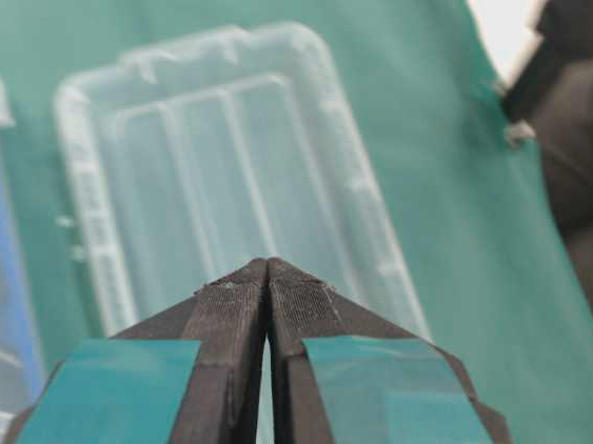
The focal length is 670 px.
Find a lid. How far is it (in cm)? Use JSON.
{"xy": [224, 179], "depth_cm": 46.7}
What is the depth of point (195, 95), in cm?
48.4
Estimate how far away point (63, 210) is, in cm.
45.9
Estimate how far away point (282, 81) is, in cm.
49.0
